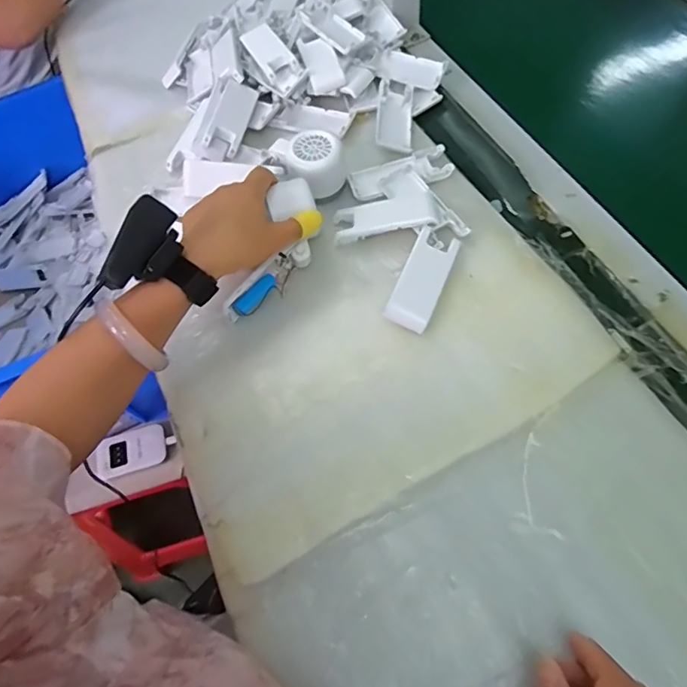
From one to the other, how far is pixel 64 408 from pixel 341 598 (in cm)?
24.2

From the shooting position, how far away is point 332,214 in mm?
520

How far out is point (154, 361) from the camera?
40.1cm

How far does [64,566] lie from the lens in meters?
0.262

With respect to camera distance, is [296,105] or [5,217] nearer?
[296,105]

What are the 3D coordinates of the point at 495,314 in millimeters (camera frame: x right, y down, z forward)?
(131, -26, 459)

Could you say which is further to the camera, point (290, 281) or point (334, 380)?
point (290, 281)

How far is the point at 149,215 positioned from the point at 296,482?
0.231 m

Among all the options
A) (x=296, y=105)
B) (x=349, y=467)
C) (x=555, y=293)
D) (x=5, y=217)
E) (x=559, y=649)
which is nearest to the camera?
(x=559, y=649)

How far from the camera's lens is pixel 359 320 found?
1.542ft

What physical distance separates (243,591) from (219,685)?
88mm

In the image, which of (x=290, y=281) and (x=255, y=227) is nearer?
(x=255, y=227)

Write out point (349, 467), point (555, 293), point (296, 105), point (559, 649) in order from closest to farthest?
point (559, 649) < point (349, 467) < point (555, 293) < point (296, 105)

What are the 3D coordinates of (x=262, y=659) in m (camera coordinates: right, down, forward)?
(-0.055, 0.211, 0.358)

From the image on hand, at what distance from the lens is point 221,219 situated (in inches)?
16.24

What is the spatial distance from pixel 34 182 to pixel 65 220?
86 millimetres

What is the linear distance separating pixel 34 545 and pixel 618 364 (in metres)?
0.418

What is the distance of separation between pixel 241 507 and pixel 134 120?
19.81 inches

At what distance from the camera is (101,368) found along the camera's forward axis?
385mm

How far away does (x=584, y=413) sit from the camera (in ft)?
1.358

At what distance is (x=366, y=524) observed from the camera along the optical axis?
0.394 m

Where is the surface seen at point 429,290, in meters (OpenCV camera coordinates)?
(0.074, -0.047, 0.455)

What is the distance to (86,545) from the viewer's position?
0.928ft
